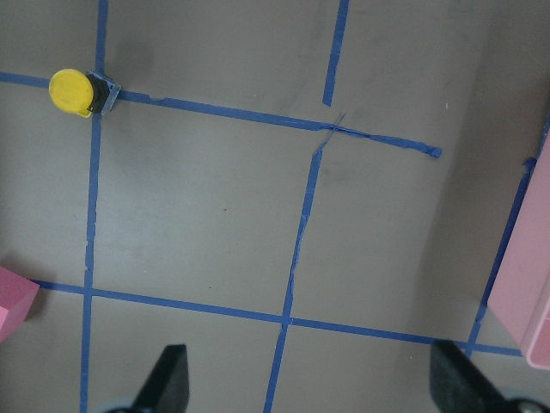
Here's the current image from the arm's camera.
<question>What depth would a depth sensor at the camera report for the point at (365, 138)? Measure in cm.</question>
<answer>43.5 centimeters.</answer>
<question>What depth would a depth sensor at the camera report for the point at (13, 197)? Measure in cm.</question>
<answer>45.3 centimeters.</answer>
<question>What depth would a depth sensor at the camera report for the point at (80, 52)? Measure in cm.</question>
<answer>41.3 centimeters.</answer>
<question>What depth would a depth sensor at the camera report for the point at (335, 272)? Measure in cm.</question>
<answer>47.6 centimeters.</answer>
